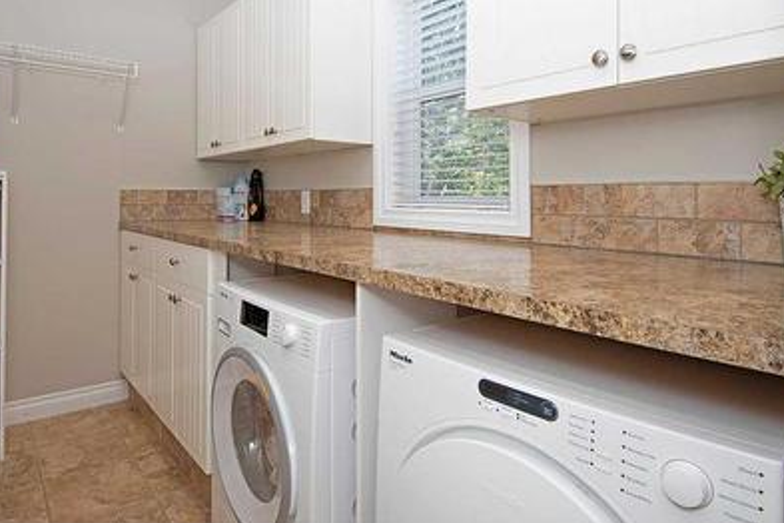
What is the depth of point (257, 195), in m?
2.887
